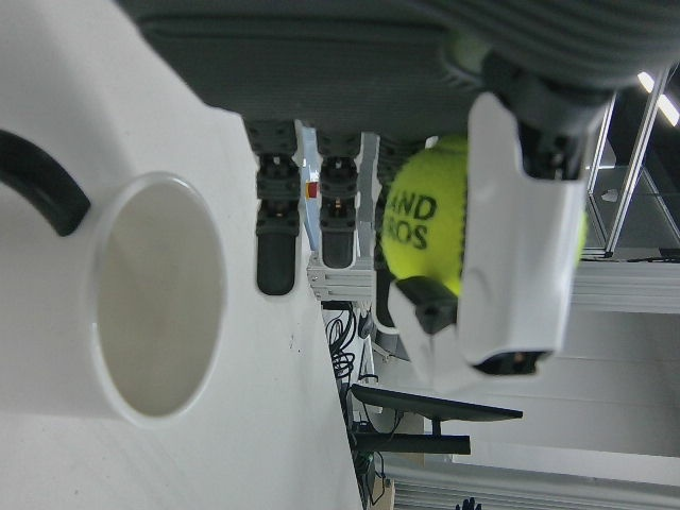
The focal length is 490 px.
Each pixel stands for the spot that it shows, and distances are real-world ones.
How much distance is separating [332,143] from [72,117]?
16.8 centimetres

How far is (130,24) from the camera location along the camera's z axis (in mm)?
298

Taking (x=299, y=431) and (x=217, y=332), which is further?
(x=299, y=431)

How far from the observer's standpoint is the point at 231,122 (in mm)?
440

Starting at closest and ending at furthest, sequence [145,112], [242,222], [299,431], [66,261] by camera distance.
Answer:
[66,261], [145,112], [242,222], [299,431]

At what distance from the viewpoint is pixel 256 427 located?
51.2cm

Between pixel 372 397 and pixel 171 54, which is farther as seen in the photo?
pixel 372 397

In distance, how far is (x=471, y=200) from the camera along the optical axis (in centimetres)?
8.2

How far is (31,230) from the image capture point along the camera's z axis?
15.4 centimetres

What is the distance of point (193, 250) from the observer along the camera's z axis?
228mm

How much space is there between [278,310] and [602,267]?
40.5cm

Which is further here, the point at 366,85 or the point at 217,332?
the point at 217,332

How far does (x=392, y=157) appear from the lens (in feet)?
0.490

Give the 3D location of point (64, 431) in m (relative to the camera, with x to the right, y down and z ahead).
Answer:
(-0.143, 0.092, 0.252)

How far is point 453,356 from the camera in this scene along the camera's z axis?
94 millimetres

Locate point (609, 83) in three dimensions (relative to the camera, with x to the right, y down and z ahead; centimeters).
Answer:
(3.5, -2.2, 6.4)

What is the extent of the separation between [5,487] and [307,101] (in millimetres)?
232

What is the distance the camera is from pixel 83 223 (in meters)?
0.154

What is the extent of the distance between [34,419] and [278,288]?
0.154 metres

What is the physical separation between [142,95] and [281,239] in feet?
0.651

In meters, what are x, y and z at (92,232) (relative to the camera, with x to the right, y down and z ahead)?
(-0.077, -0.006, 0.152)

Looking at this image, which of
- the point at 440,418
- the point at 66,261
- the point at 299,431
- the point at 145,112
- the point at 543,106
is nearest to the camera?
the point at 543,106

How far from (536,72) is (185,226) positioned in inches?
7.16
